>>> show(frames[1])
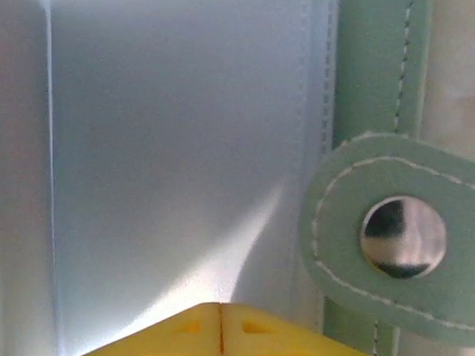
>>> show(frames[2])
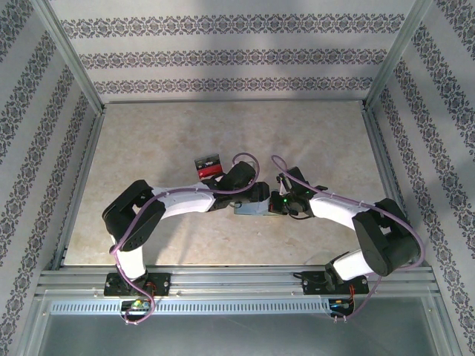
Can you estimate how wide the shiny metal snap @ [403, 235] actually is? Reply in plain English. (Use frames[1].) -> The width of the shiny metal snap @ [403, 235] is 1.4 centimetres.
